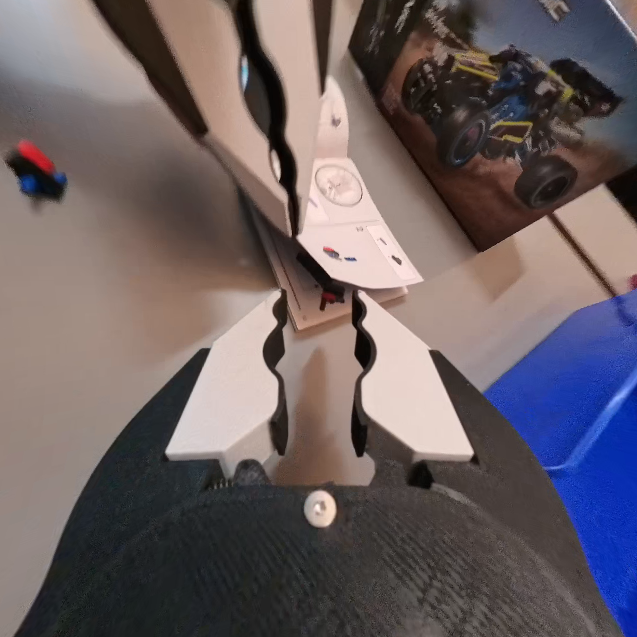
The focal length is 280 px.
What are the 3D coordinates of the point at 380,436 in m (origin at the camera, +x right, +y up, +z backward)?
(0.015, -0.029, -0.068)

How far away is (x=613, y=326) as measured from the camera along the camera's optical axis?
204 mm

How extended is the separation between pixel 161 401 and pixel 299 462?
4.72 inches

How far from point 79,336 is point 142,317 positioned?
3.1 centimetres

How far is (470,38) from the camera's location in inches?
7.93

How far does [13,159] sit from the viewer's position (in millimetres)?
145

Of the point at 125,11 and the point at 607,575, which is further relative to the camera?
the point at 607,575

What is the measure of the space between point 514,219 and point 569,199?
3.8 centimetres

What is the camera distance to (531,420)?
0.486 feet

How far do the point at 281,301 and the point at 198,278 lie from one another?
0.288 feet

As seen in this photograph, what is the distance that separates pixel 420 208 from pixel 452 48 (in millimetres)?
117

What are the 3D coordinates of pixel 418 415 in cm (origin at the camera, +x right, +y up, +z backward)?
(2.6, -2.5, -7.1)

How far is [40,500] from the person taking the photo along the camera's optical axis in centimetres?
13.0

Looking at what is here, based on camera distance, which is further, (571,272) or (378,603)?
(571,272)

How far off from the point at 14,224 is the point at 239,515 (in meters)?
0.207

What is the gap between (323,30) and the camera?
0.116 metres

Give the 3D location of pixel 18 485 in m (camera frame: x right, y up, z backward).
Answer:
(-0.139, -0.077, -0.129)

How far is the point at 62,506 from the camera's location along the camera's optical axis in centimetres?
13.1

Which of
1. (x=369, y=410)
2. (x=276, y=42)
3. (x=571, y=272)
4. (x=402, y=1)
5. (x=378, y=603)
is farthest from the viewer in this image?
(x=571, y=272)

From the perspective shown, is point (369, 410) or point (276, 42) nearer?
point (369, 410)

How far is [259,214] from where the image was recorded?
0.204 metres

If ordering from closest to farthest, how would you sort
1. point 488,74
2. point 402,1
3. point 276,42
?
point 276,42
point 488,74
point 402,1

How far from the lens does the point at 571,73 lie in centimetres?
17.2
